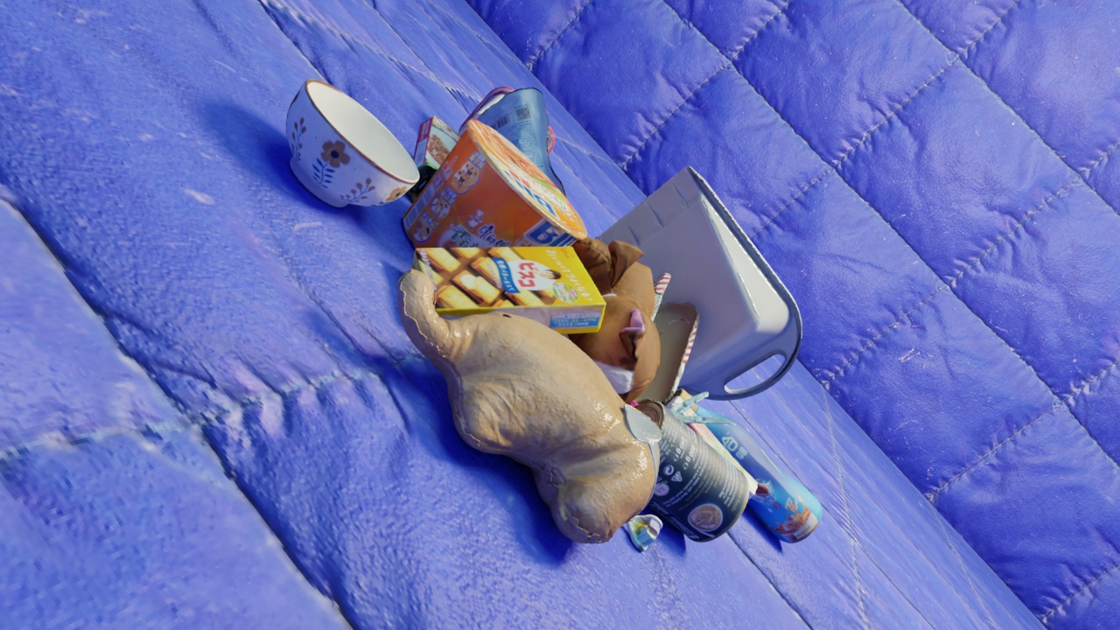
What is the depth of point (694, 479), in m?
0.65
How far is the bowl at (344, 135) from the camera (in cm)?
64.5
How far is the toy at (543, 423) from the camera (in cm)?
55.4
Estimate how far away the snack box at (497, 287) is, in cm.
64.6
